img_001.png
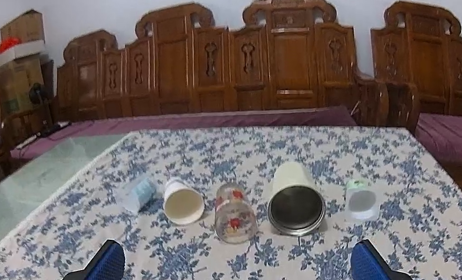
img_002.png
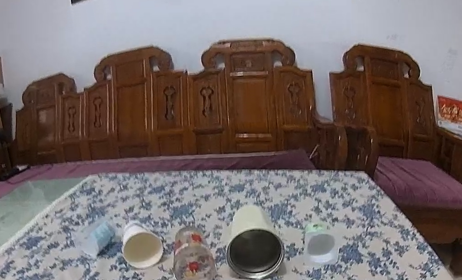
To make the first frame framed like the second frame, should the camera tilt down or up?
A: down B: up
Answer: B
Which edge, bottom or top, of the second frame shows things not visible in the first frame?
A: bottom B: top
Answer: B
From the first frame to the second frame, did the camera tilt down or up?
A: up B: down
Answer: A
